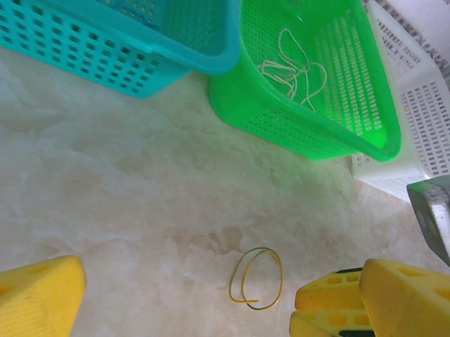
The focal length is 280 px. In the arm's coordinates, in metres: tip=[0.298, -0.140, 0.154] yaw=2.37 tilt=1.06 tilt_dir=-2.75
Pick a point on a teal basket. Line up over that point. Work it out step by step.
Teal basket: pixel (121, 49)
Going straight down, the gripper lands at: (109, 290)
Offset right in the image ≈ -0.040 m (measured in the arm's xy plane; from this camera angle, the point appears right of the landing spot)
Offset up in the image ≈ 0.147 m
Image right, in the arm's axes = (cos(yaw), sin(yaw)) = (cos(2.37), sin(2.37)) = (-0.717, 0.697)
Image up, in the arm's axes = (-sin(yaw), cos(yaw)) = (-0.697, -0.717)
Move = offset right · image right + offset up · image up = -0.040 · (-0.717, 0.697) + 0.147 · (-0.697, -0.717) = (-0.074, -0.133) m
Goal = tip + move = (0.298, -0.140) + (-0.074, -0.133) = (0.224, -0.273) m
Distance to move = √((-0.074)² + (-0.133)²) = 0.152 m
Already lined up (within 0.02 m)? 0.152 ≥ 0.02, so no
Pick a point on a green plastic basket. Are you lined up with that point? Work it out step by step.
Green plastic basket: pixel (354, 119)
Going straight down, the gripper lands at: (109, 290)
Offset right in the image ≈ 0.278 m
Offset up in the image ≈ 0.232 m
Image right, in the arm's axes = (cos(yaw), sin(yaw)) = (cos(2.37), sin(2.37)) = (-0.717, 0.697)
Image up, in the arm's axes = (-sin(yaw), cos(yaw)) = (-0.697, -0.717)
Move = offset right · image right + offset up · image up = 0.278 · (-0.717, 0.697) + 0.232 · (-0.697, -0.717) = (-0.361, 0.027) m
Goal = tip + move = (0.298, -0.140) + (-0.361, 0.027) = (-0.063, -0.113) m
Distance to move = √((-0.361)² + 0.027²) = 0.362 m
Lined up (within 0.02 m)? 0.362 ≥ 0.02, so no
